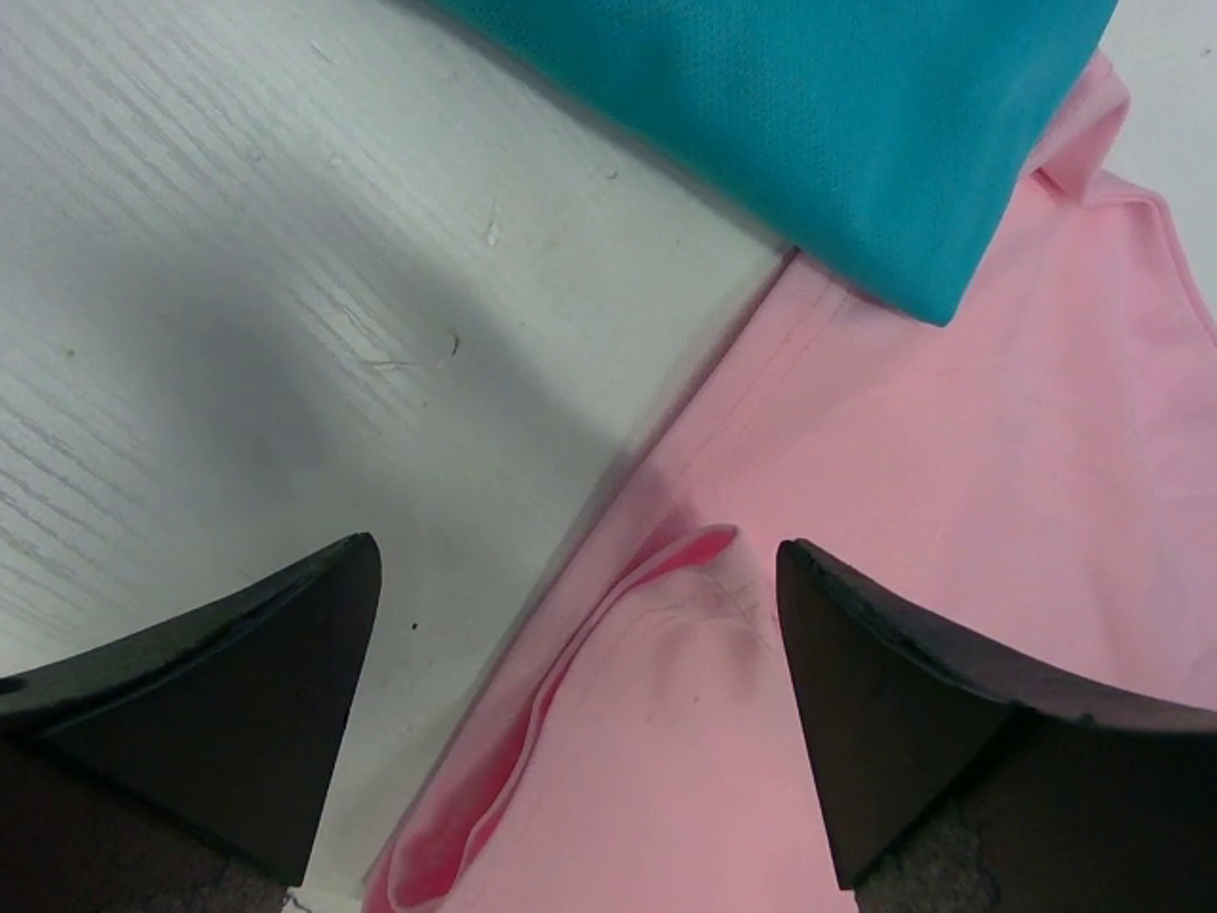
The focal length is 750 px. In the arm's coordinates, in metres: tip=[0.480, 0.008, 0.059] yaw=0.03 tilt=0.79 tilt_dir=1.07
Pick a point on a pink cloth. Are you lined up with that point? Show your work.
Pink cloth: at (1012, 465)
Going straight down, the gripper lands at: (510, 499)
Error right in the image ≈ 0.188 m
Error up in the image ≈ -0.009 m, after correcting for the viewing angle (in raw pixels, the point is above the landing spot)
Image right, in the arm's axes = (cos(yaw), sin(yaw)) = (cos(0.03), sin(0.03)) = (1.000, 0.030)
Image up, in the arm's axes = (-sin(yaw), cos(yaw)) = (-0.030, 1.000)
Move = error right · image right + error up · image up = 0.188 · (1.000, 0.030) + (-0.009) · (-0.030, 1.000) = (0.188, -0.003) m
Target = tip + move = (0.480, 0.008) + (0.188, -0.003) = (0.668, 0.005) m
Distance to move = √(0.188² + (-0.003)²) = 0.188 m
Lined up (within 0.02 m)? 0.188 ≥ 0.02, so no
